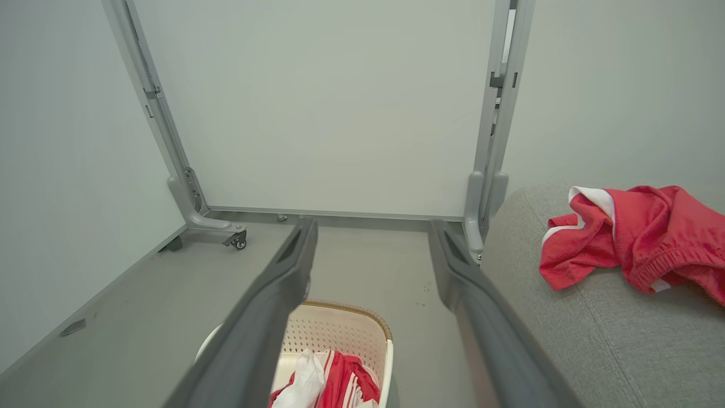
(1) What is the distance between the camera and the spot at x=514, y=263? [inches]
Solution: I'd estimate 16.2 inches.
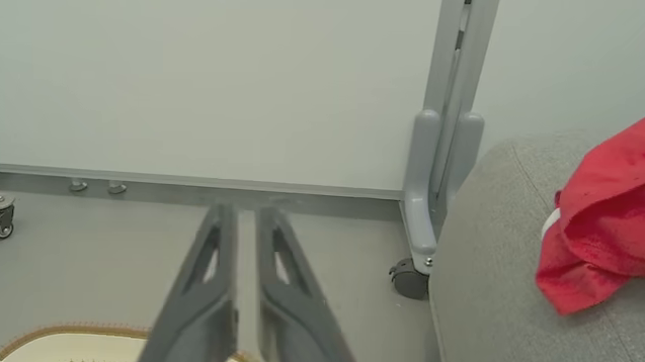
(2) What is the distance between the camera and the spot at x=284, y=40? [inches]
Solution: I'd estimate 31.2 inches.
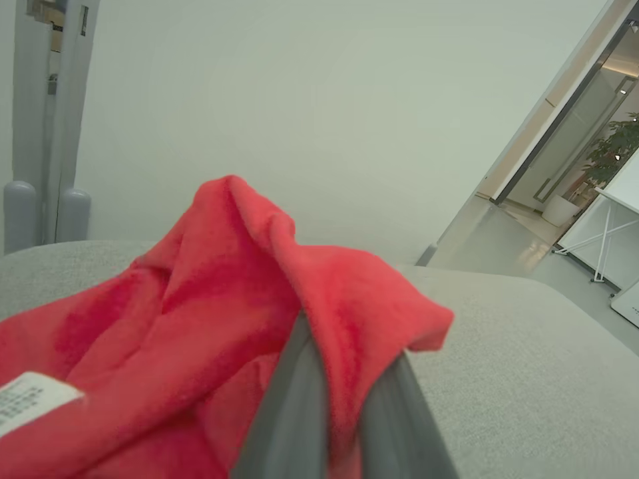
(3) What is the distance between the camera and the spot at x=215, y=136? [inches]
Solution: I'd estimate 21.9 inches.
